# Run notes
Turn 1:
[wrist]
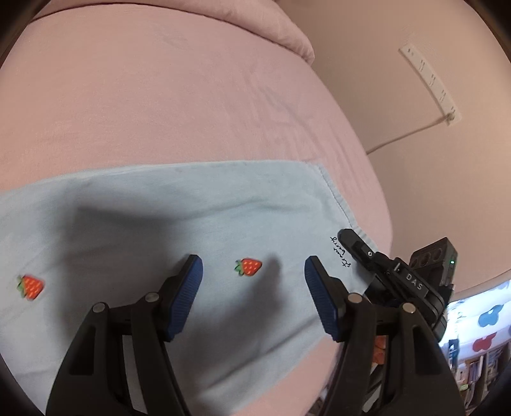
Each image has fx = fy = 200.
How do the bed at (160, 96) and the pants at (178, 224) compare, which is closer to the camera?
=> Measured from the camera, the closer of the bed at (160, 96) and the pants at (178, 224) is the pants.
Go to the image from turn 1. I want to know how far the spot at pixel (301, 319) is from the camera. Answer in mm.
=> Seen from the camera, the spot at pixel (301, 319) lies at a depth of 135 mm.
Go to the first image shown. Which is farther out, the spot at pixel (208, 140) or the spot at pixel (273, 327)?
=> Between the spot at pixel (273, 327) and the spot at pixel (208, 140), the one that lies farther from the camera is the spot at pixel (208, 140).
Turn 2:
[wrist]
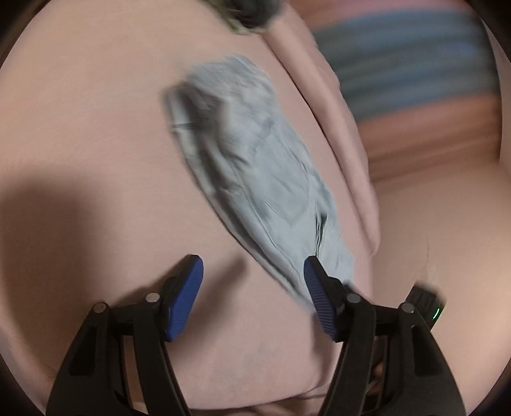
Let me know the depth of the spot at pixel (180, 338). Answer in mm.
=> Along the camera's viewing axis, the spot at pixel (180, 338) is 93 mm out.
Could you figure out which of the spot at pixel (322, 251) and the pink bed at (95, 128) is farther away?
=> When the spot at pixel (322, 251) and the pink bed at (95, 128) are compared by camera distance, the farther is the spot at pixel (322, 251).
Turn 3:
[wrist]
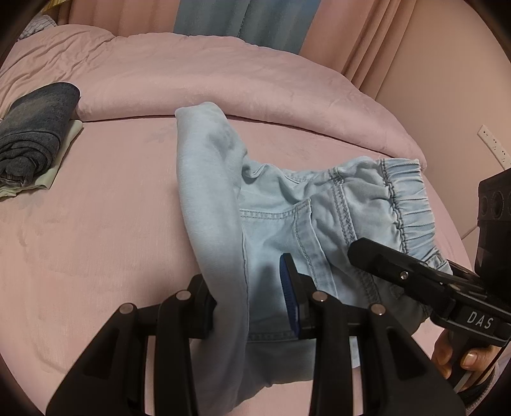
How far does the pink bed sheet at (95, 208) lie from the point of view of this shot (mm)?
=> The distance between the lens and the pink bed sheet at (95, 208) is 184 mm.
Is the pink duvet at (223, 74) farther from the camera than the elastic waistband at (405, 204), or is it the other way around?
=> Of the pink duvet at (223, 74) and the elastic waistband at (405, 204), the one with the larger depth is the pink duvet.
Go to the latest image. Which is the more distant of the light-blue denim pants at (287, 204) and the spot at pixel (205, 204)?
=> Between the light-blue denim pants at (287, 204) and the spot at pixel (205, 204), the object deeper in the scene is the light-blue denim pants at (287, 204).
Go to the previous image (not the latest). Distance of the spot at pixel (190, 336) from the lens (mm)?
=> The distance from the camera to the spot at pixel (190, 336) is 99 mm.
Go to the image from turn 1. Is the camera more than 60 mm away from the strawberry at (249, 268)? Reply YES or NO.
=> YES.
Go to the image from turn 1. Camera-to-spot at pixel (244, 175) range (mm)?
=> Measured from the camera, the spot at pixel (244, 175) is 151 mm away.
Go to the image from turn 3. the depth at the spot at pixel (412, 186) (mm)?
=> The camera sees the spot at pixel (412, 186) at a depth of 128 mm.
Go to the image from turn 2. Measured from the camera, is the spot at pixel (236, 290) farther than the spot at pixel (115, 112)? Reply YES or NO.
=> YES.
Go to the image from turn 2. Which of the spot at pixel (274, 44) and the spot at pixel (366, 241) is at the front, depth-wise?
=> Weighing the spot at pixel (274, 44) against the spot at pixel (366, 241) for camera distance, the nearer is the spot at pixel (274, 44).
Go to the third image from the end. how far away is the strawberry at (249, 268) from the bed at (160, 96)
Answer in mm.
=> The bed at (160, 96) and the strawberry at (249, 268) sit about 158 mm from each other.
